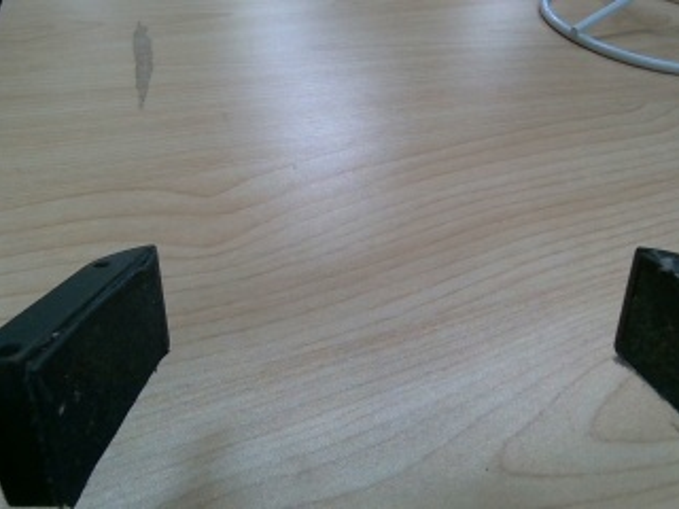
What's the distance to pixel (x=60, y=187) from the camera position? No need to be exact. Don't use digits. Seventeen centimetres
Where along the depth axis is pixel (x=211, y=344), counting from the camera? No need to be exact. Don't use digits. Thirteen centimetres
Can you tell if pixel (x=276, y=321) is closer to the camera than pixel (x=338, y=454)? No
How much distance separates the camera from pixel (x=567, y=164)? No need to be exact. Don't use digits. Twenty centimetres
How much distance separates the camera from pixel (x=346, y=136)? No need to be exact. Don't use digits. Twenty centimetres
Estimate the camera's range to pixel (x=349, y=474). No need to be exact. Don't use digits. Eleven centimetres
